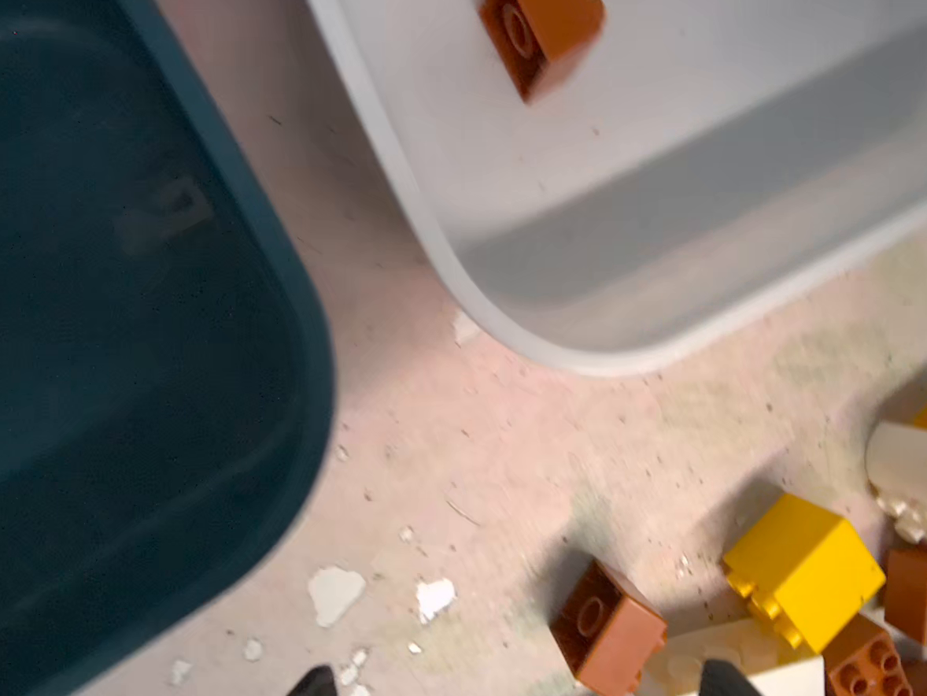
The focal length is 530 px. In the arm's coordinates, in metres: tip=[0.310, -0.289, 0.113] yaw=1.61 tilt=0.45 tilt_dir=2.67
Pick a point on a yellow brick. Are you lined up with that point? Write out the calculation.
Yellow brick: pixel (801, 568)
Going straight down, the gripper lands at: (447, 503)
Error right in the picture ≈ 0.127 m
Error up in the picture ≈ -0.024 m
Picture right, in the arm's axes = (cos(yaw), sin(yaw)) = (cos(1.61), sin(1.61)) = (-0.039, 0.999)
Picture up, in the arm's axes = (-sin(yaw), cos(yaw)) = (-0.999, -0.039)
Move = error right × picture right + error up × picture up = 0.127 × (-0.039, 0.999) + (-0.024) × (-0.999, -0.039) = (0.019, 0.128) m
New position = tip + move = (0.310, -0.289) + (0.019, 0.128) = (0.329, -0.161) m
Length of the move = √(0.019² + 0.128²) = 0.129 m
Lined up (within 0.02 m)? 0.129 ≥ 0.02, so no
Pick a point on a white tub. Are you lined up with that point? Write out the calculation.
White tub: pixel (864, 27)
Going straight down, the gripper lands at: (447, 503)
Error right in the picture ≈ 0.168 m
Error up in the picture ≈ 0.171 m
Picture right, in the arm's axes = (cos(yaw), sin(yaw)) = (cos(1.61), sin(1.61)) = (-0.039, 0.999)
Picture up, in the arm's axes = (-sin(yaw), cos(yaw)) = (-0.999, -0.039)
Move = error right × picture right + error up × picture up = 0.168 × (-0.039, 0.999) + 0.171 × (-0.999, -0.039) = (-0.177, 0.161) m
New position = tip + move = (0.310, -0.289) + (-0.177, 0.161) = (0.133, -0.128) m
Length of the move = √((-0.177)² + 0.161²) = 0.239 m
Lined up (within 0.02 m)? 0.239 ≥ 0.02, so no
